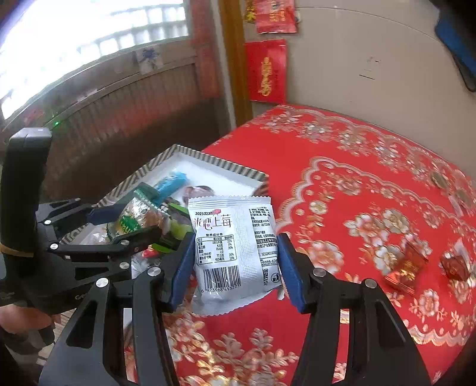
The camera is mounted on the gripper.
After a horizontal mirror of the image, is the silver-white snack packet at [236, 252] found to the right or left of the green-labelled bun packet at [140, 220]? Left.
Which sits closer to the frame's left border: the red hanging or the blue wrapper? The blue wrapper.
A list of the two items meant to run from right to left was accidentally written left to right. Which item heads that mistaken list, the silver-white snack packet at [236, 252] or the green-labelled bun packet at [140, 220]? The green-labelled bun packet.
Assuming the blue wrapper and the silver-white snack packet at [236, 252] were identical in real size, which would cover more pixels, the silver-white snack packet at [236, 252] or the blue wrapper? The silver-white snack packet.
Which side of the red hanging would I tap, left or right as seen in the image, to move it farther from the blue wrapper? Left.
